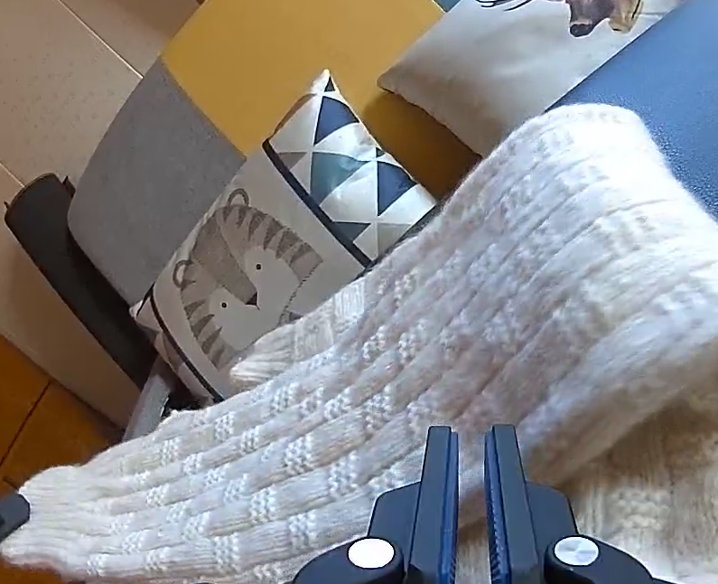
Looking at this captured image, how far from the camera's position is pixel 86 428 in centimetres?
137.1

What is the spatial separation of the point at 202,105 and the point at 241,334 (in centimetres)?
40.2

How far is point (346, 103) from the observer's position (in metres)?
0.821

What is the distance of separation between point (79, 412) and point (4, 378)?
241 millimetres

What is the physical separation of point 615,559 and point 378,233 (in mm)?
707

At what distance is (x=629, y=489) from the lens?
0.107m

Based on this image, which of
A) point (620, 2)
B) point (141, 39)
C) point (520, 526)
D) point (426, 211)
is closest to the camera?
point (520, 526)

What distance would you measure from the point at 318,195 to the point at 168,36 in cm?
64.4

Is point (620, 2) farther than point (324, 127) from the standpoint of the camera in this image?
No

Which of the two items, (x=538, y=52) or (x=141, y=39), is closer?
(x=538, y=52)

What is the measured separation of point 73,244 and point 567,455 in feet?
3.897

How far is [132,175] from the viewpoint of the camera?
0.956 metres

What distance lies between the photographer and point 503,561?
0.079 meters

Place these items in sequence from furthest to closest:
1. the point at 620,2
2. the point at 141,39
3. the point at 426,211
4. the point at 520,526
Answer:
the point at 141,39 > the point at 426,211 > the point at 620,2 > the point at 520,526

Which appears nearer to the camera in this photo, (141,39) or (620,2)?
(620,2)

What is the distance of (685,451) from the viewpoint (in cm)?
10.5

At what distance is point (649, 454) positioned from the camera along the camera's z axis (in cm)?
11.0

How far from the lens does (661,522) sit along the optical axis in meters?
0.099

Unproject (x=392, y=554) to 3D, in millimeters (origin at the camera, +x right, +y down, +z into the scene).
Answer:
(4, 41, 80)

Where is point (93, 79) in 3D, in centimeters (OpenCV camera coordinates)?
(-63.3, -47.8, 111.4)

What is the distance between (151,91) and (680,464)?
1018mm

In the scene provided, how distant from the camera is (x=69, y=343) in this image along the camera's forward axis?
1.357 meters

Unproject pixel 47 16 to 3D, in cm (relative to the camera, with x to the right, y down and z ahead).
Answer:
(-76.9, -63.1, 104.7)
